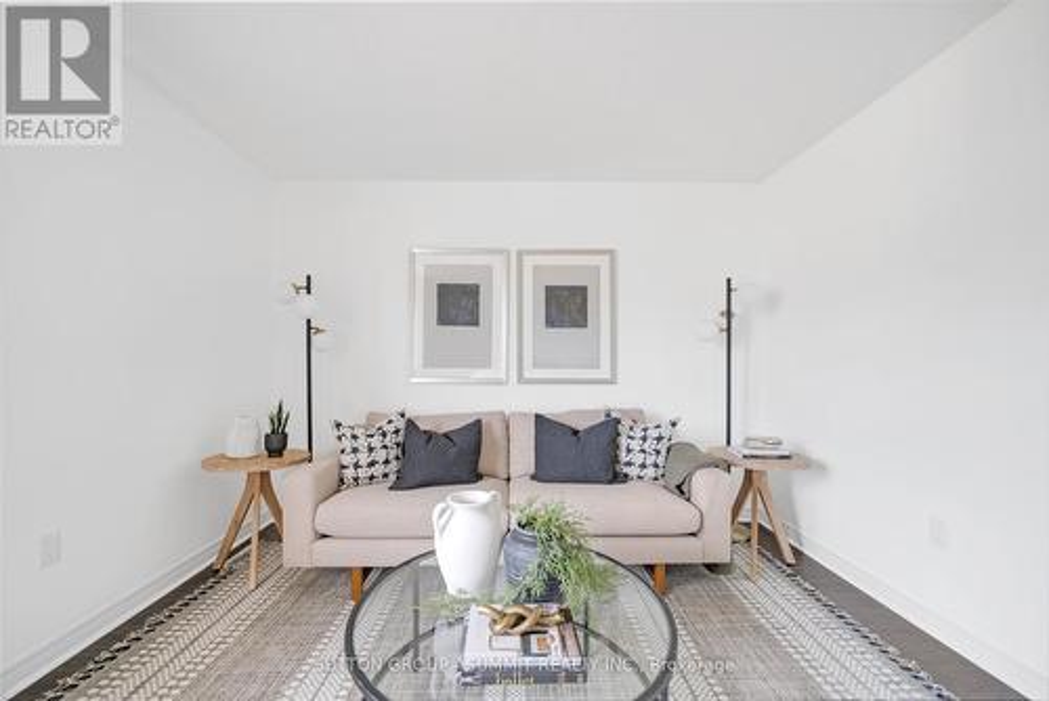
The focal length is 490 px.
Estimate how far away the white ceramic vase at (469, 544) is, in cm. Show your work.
Endpoints: (468, 490), (468, 597)
Actual span ≈ 34.2 cm
Apparent span = 597 - 490 = 107 px
Distance from the camera = focal length * actual span / apparent span = 490 * 34.2 / 107 = 156.6 cm
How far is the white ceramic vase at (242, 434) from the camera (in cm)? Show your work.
Endpoints: (242, 415), (242, 458)
Actual span ≈ 22.8 cm
Apparent span = 458 - 415 = 43 px
Distance from the camera = focal length * actual span / apparent span = 490 * 22.8 / 43 = 259.8 cm
